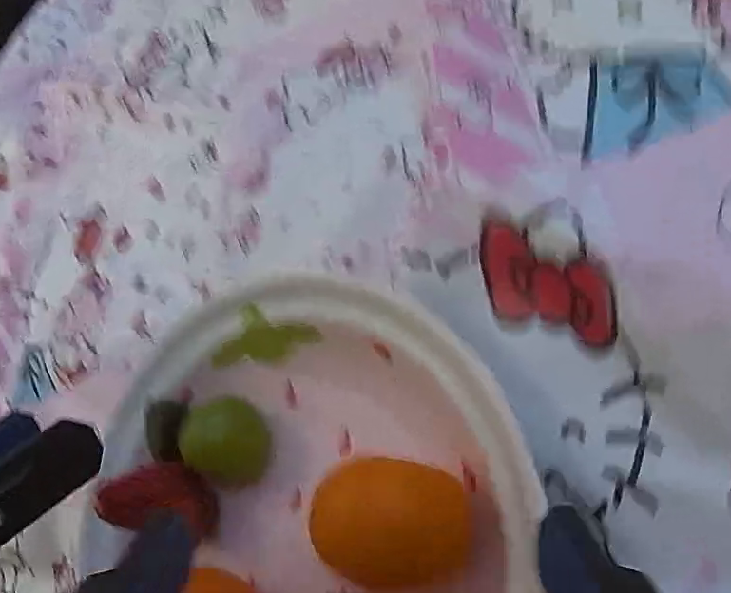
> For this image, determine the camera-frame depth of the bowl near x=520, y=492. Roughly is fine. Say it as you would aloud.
One hundred thirty-three millimetres.
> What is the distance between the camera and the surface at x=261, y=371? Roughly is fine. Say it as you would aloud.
Two hundred seventeen millimetres.
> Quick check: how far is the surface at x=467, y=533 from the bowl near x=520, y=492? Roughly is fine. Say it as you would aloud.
Twenty-four millimetres.
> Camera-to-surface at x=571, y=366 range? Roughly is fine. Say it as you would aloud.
One hundred forty-seven millimetres.
